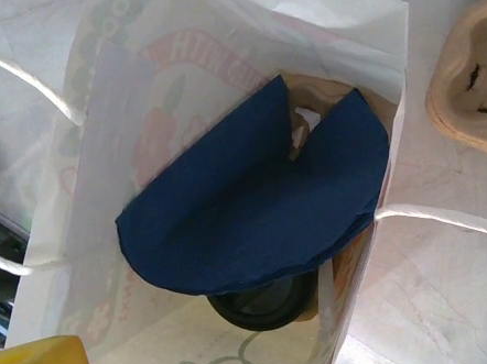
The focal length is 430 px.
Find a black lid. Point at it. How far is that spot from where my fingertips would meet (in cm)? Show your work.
Where the fingertips would meet: at (300, 356), depth ≈ 9.3 cm
Black lid: at (266, 308), depth ≈ 30.7 cm
Ahead = object depth - fingertip depth = 30.7 - 9.3 = 21.4 cm
Right of the fingertips ≈ -2.1 cm
Down from the fingertips ≈ 4.6 cm
Distance = sqrt(ahead^2 + right^2 + down^2) = sqrt(21.4^2 + (-2.1)^2 + 4.6^2) = 22.0 cm
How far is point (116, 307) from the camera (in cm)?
25.0
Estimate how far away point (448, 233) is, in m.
0.394
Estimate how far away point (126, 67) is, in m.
0.199
